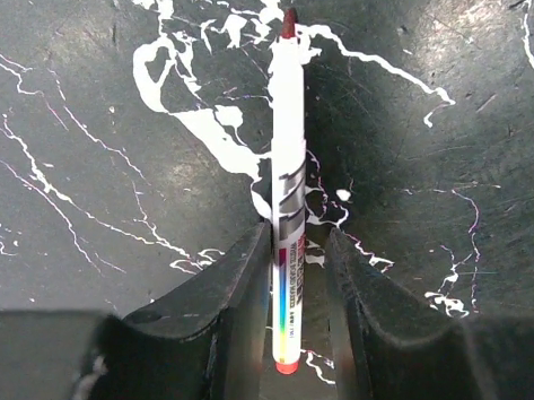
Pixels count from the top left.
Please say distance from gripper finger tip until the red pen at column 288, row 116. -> approx. 1.7 inches
